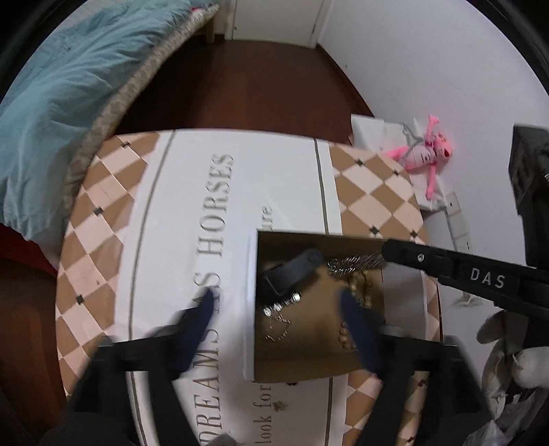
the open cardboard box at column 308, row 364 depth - 17 cm
